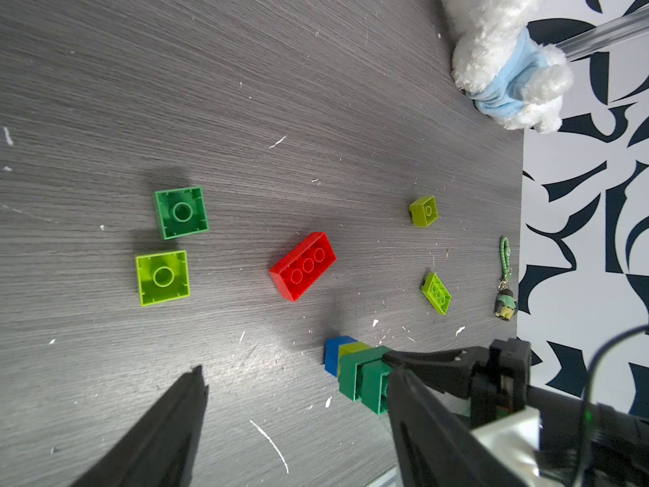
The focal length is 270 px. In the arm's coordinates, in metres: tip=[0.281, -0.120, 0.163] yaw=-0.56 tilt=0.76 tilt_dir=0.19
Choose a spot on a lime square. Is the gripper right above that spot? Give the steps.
Lime square: pixel (162, 277)
Spot straight below the gripper: (185, 305)
Gap right in the picture ≈ -0.020 m
Gap up in the picture ≈ 0.024 m
Picture right, in the arm's axes = (cos(yaw), sin(yaw)) = (cos(-0.56), sin(-0.56)) = (0.847, -0.531)
Picture up, in the arm's axes = (-sin(yaw), cos(yaw)) = (0.531, 0.847)
Move = gap right * picture right + gap up * picture up = -0.020 * (0.847, -0.531) + 0.024 * (0.531, 0.847) = (-0.004, 0.031) m
New position = tip + move = (0.281, -0.120) + (-0.004, 0.031) = (0.277, -0.089) m
Distance to move = sqrt((-0.004)^2 + 0.031^2) = 0.031 m
Lined up (within 0.02 m)? 0.031 >= 0.02, so no
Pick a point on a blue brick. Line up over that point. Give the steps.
Blue brick: pixel (332, 354)
Spot straight below the gripper: (185, 305)
Gap right in the picture ≈ 0.146 m
Gap up in the picture ≈ -0.064 m
Picture right, in the arm's axes = (cos(yaw), sin(yaw)) = (cos(-0.56), sin(-0.56)) = (0.847, -0.531)
Picture up, in the arm's axes = (-sin(yaw), cos(yaw)) = (0.531, 0.847)
Move = gap right * picture right + gap up * picture up = 0.146 * (0.847, -0.531) + (-0.064) * (0.531, 0.847) = (0.090, -0.132) m
New position = tip + move = (0.281, -0.120) + (0.090, -0.132) = (0.371, -0.252) m
Distance to move = sqrt(0.090^2 + (-0.132)^2) = 0.160 m
Lined up already (within 0.02 m)? 0.160 >= 0.02, so no
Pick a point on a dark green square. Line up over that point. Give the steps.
Dark green square: pixel (181, 212)
Spot straight below the gripper: (185, 305)
Gap right in the picture ≈ -0.006 m
Gap up in the picture ≈ 0.068 m
Picture right, in the arm's axes = (cos(yaw), sin(yaw)) = (cos(-0.56), sin(-0.56)) = (0.847, -0.531)
Picture up, in the arm's axes = (-sin(yaw), cos(yaw)) = (0.531, 0.847)
Move = gap right * picture right + gap up * picture up = -0.006 * (0.847, -0.531) + 0.068 * (0.531, 0.847) = (0.031, 0.061) m
New position = tip + move = (0.281, -0.120) + (0.031, 0.061) = (0.312, -0.059) m
Distance to move = sqrt(0.031^2 + 0.061^2) = 0.068 m
Lined up already (within 0.02 m)? 0.068 >= 0.02, so no
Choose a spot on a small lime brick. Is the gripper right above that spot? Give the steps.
Small lime brick: pixel (424, 210)
Spot straight below the gripper: (185, 305)
Gap right in the picture ≈ 0.305 m
Gap up in the picture ≈ 0.086 m
Picture right, in the arm's axes = (cos(yaw), sin(yaw)) = (cos(-0.56), sin(-0.56)) = (0.847, -0.531)
Picture up, in the arm's axes = (-sin(yaw), cos(yaw)) = (0.531, 0.847)
Move = gap right * picture right + gap up * picture up = 0.305 * (0.847, -0.531) + 0.086 * (0.531, 0.847) = (0.304, -0.089) m
New position = tip + move = (0.281, -0.120) + (0.304, -0.089) = (0.585, -0.209) m
Distance to move = sqrt(0.304^2 + (-0.089)^2) = 0.317 m
Lined up (within 0.02 m)? 0.317 >= 0.02, so no
